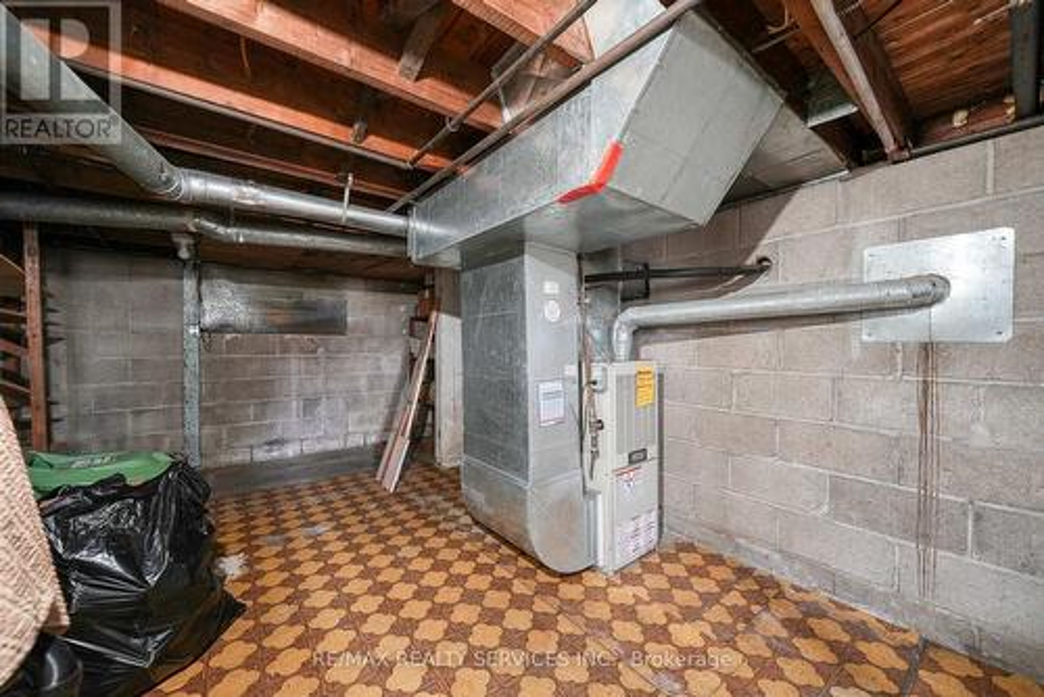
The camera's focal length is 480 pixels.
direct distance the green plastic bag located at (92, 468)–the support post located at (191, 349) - 1.67 m
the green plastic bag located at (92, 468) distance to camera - 1.93 m
